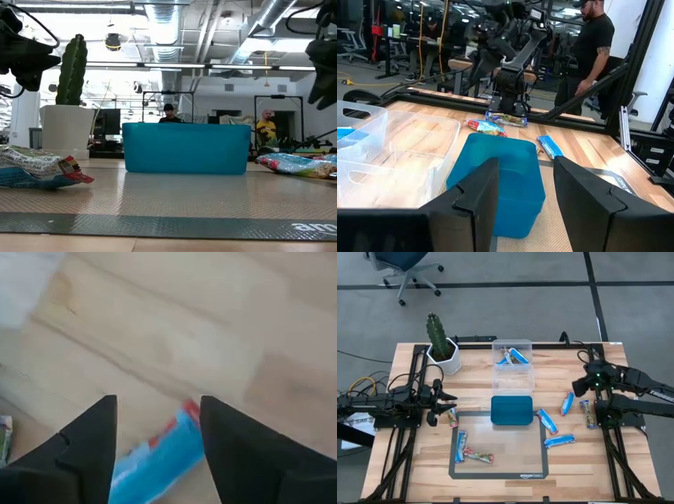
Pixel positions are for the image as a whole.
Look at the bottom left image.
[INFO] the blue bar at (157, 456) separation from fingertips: 11.8cm
